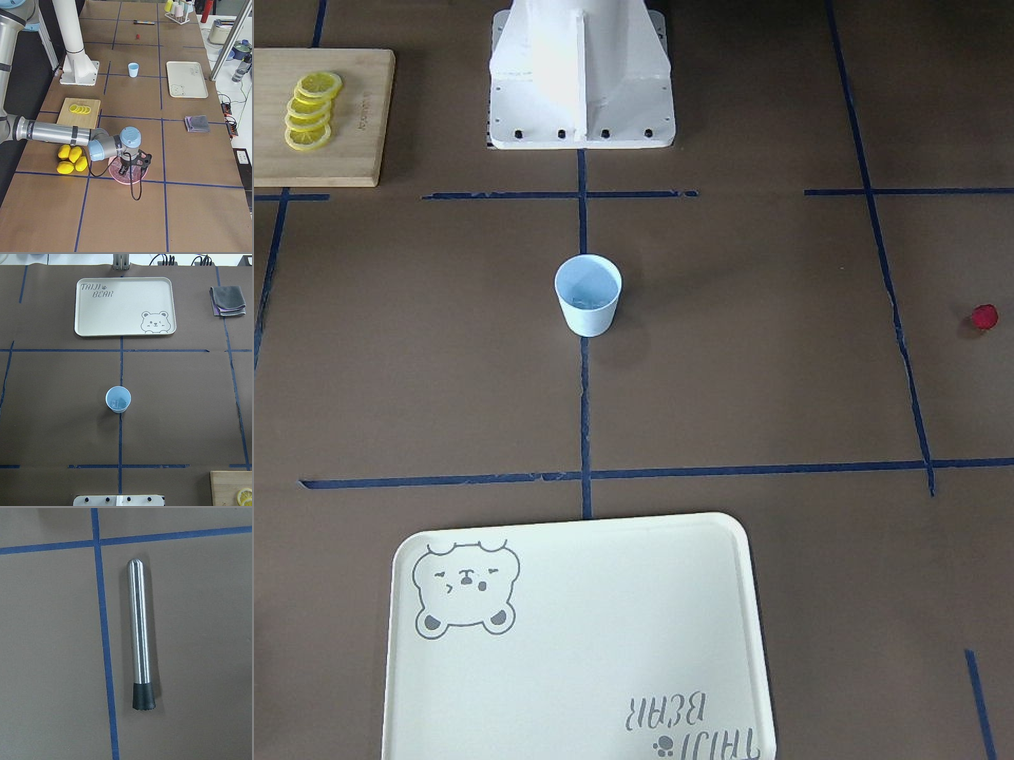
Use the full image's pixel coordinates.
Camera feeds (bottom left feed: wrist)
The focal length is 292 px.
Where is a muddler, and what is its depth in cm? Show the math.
Location: (139, 635)
Edges: (138, 558), (144, 709)
Apparent size = √((144 - 138)² + (709 - 558)²) = 151 px
True size ≈ 20.6 cm
Depth = focal length · true size / apparent size = 292 · 20.6 / 151 = 39.8 cm
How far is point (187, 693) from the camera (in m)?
0.420
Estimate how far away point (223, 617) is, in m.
0.421
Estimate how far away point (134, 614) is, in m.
0.408
